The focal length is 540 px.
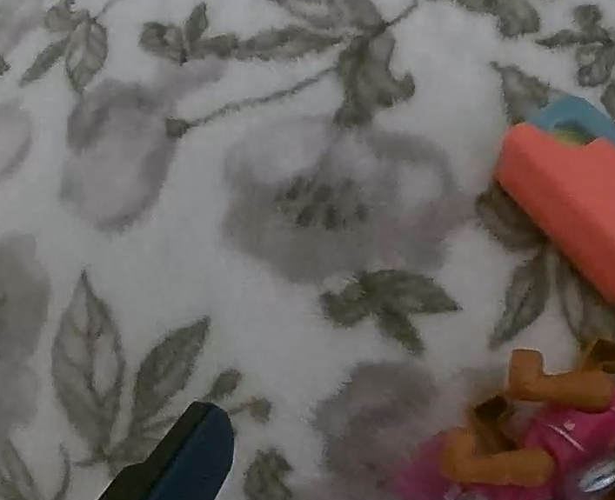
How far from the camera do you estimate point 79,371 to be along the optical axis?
0.153 metres

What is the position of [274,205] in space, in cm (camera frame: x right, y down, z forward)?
(-1.0, -1.3, 16.1)

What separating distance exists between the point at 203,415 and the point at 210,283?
5.6cm

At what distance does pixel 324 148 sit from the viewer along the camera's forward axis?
0.166 metres

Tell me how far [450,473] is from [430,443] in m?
0.019

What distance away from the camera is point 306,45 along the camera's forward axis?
18.2cm

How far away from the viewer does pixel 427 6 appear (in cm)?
18.2

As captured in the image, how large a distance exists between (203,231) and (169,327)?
0.030 m

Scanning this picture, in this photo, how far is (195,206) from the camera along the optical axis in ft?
0.542

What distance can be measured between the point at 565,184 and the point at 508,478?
3.08 inches

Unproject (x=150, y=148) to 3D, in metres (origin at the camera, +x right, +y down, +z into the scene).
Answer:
(-0.055, -0.034, 0.175)

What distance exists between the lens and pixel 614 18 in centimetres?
17.2

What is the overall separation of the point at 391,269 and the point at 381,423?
43 millimetres

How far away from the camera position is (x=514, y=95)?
16.4cm

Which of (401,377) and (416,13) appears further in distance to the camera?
(416,13)

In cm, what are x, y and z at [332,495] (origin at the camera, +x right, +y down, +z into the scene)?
(0.4, 6.4, 13.1)

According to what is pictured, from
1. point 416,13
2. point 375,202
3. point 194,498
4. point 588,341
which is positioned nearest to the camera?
point 194,498

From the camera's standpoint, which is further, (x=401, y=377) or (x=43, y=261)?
(x=43, y=261)

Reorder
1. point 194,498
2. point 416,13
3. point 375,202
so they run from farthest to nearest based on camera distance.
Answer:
point 416,13 → point 375,202 → point 194,498

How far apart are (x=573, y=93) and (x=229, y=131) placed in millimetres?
118

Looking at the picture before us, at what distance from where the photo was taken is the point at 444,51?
174 millimetres

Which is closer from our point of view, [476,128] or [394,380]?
[394,380]

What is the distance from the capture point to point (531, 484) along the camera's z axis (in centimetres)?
10.7
